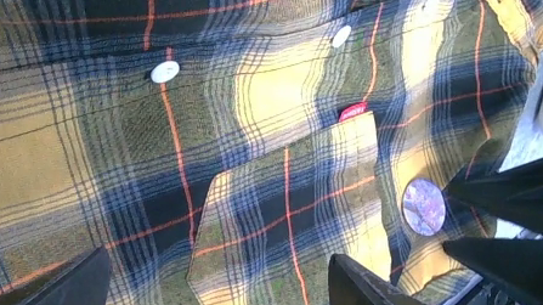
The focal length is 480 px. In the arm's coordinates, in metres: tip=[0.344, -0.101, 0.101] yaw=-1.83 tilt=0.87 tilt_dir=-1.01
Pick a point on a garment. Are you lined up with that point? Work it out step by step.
Garment: at (11, 32)
Where the gripper would land if lowered straight down: (106, 203)
Error right in the image ≈ -0.036 m
Error up in the image ≈ 0.070 m
Image right, in the arm's axes = (cos(yaw), sin(yaw)) = (cos(-1.83), sin(-1.83)) = (-0.256, -0.967)
Image up, in the arm's axes = (-sin(yaw), cos(yaw)) = (0.967, -0.256)
Move = error right × image right + error up × image up = -0.036 × (-0.256, -0.967) + 0.070 × (0.967, -0.256) = (0.077, 0.017) m
New position = tip + move = (0.344, -0.101) + (0.077, 0.017) = (0.421, -0.084) m
Distance to move = √(0.077² + 0.017²) = 0.079 m
Lined up (within 0.02 m)? 0.079 ≥ 0.02, so no
